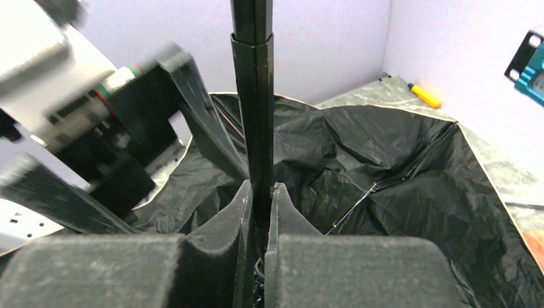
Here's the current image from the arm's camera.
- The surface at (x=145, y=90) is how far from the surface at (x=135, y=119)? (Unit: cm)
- They're about 2.1 centimeters apart.
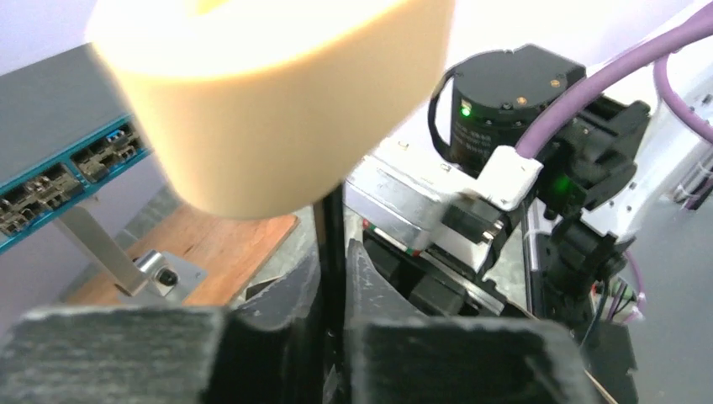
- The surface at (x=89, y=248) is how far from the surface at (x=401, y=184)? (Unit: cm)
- They're about 44.7 centimeters apart.
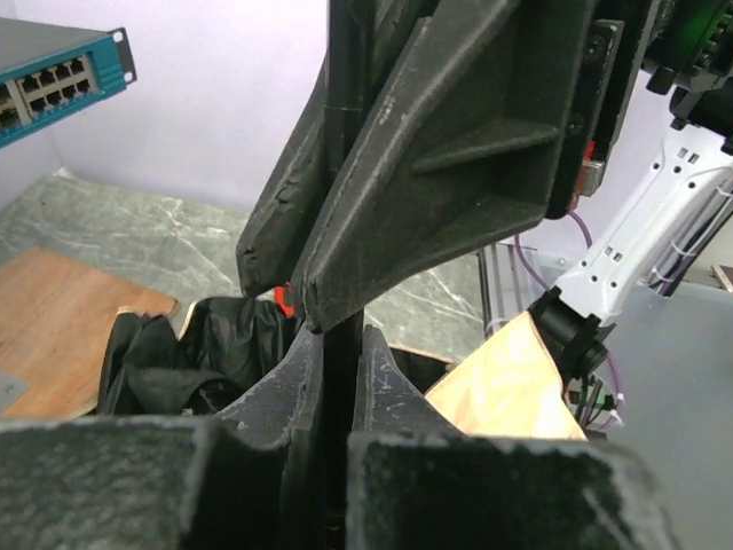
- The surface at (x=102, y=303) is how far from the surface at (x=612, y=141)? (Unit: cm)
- They're about 60.6 centimeters apart.
